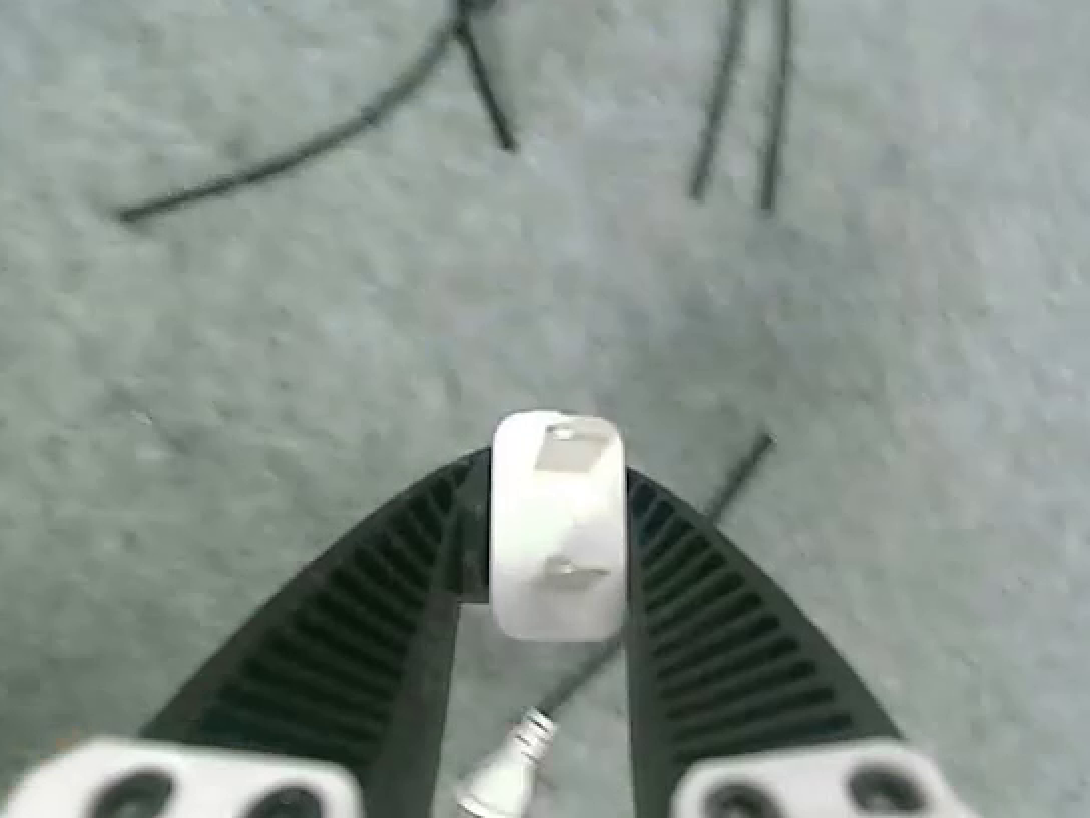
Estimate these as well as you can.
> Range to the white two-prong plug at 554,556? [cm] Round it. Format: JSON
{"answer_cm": 12}
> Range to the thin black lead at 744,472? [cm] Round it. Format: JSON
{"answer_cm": 34}
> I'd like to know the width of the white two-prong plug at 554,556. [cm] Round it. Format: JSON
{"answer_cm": 2}
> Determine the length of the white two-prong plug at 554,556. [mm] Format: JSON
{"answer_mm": 30}
